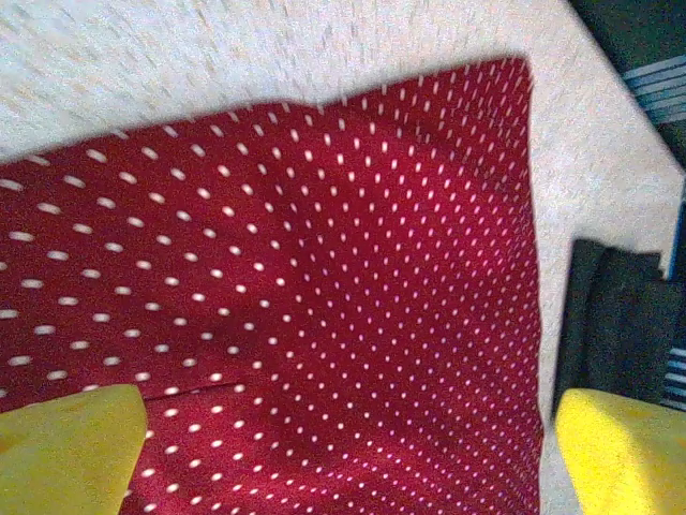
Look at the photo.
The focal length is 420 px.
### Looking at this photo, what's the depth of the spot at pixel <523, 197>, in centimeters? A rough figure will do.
32

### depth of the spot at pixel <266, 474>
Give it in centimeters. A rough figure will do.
19

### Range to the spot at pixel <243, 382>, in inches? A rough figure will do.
7

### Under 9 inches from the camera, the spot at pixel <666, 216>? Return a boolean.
False

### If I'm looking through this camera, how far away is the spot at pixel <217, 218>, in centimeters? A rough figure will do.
18

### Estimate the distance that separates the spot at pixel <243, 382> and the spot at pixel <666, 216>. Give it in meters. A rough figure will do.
0.64

